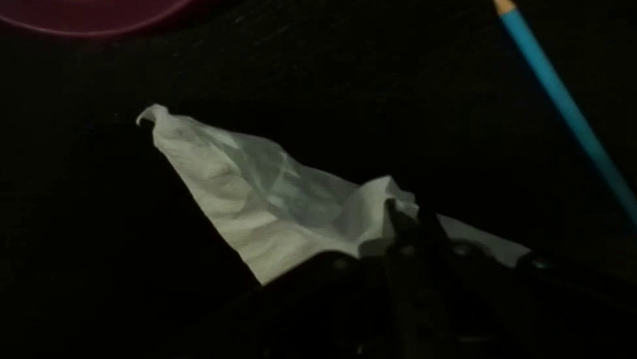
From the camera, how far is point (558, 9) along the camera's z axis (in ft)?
0.66

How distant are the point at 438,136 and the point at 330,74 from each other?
2.44 inches

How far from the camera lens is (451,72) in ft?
0.73

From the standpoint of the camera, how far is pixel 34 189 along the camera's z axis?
0.28 meters

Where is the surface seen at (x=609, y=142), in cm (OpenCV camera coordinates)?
(14.0, -1.8, 23.2)

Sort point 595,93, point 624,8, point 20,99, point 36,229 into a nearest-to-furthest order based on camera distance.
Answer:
point 624,8 < point 595,93 < point 20,99 < point 36,229

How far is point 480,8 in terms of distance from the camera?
0.673 ft

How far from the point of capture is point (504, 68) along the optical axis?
0.22 meters

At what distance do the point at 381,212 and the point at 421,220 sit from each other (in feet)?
0.06

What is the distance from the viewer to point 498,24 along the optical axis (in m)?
0.21

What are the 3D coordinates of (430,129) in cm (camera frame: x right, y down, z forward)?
(5.5, -2.5, 23.8)

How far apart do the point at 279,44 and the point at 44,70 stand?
12.1cm

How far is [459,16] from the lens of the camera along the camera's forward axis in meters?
0.21

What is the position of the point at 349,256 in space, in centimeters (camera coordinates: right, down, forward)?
(0.8, 2.0, 12.4)

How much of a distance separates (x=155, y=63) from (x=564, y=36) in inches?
7.37

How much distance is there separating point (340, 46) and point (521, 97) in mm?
87

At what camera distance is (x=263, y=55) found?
0.23 metres

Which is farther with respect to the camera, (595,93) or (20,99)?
(20,99)

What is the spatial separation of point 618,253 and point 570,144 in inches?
3.10

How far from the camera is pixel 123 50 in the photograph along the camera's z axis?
23.1 centimetres

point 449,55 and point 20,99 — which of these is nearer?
point 449,55

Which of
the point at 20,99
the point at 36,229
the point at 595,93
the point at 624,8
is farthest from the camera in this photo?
the point at 36,229
